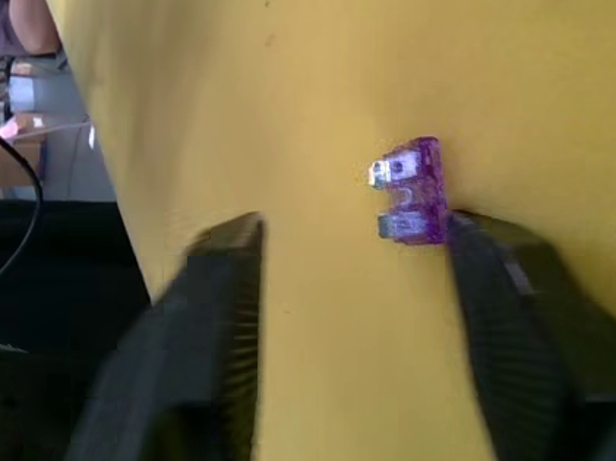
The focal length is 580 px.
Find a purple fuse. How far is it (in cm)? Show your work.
Pixel: (410, 171)
Edge pixels: (402, 146), (414, 243)
Span in the image = √((414 − 402)² + (243 − 146)²) = 98 px
Real span ≈ 1.8 cm
Depth = focal length × real span / span in the image = 580 × 1.8 / 98 = 10.7 cm
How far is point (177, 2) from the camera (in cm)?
20.3
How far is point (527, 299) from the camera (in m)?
0.069
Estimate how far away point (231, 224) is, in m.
0.099
